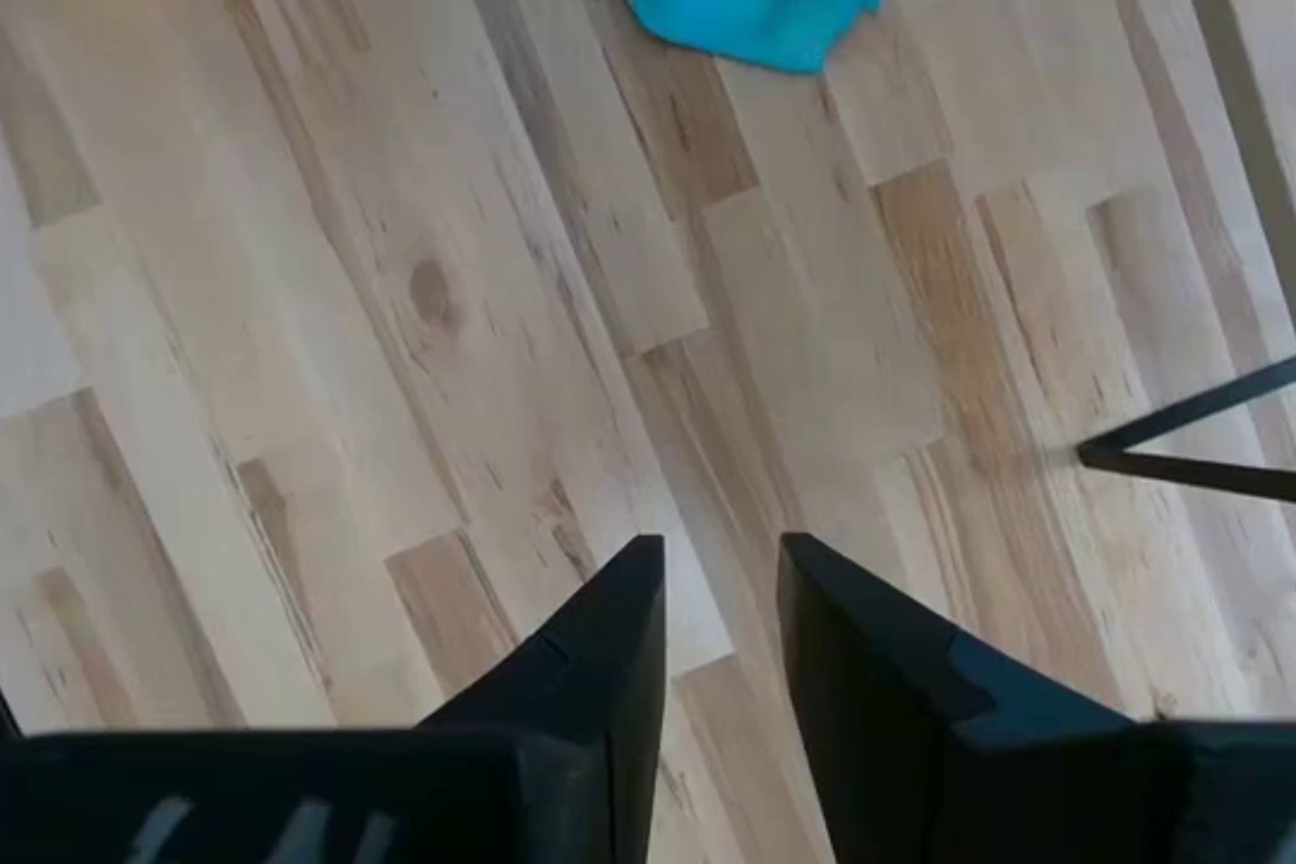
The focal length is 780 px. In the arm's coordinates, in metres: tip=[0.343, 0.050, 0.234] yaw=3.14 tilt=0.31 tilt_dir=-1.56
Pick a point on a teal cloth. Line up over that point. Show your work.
Teal cloth: at (745, 39)
Where the gripper would land: (681, 449)
Error right in the picture ≈ 0.027 m
Error up in the picture ≈ 0.177 m
Picture right, in the arm's axes = (cos(yaw), sin(yaw)) = (cos(3.14), sin(3.14)) = (-1.000, 0.002)
Picture up, in the arm's axes = (-sin(yaw), cos(yaw)) = (-0.002, -1.000)
Move = error right × picture right + error up × picture up = 0.027 × (-1.000, 0.002) + 0.177 × (-0.002, -1.000) = (-0.027, -0.177) m
Target = tip + move = (0.343, 0.050) + (-0.027, -0.177) = (0.316, -0.127) m
Length of the move = √((-0.027)² + (-0.177)²) = 0.179 m
Lined up before the move (within 0.02 m)? 0.179 ≥ 0.02, so no
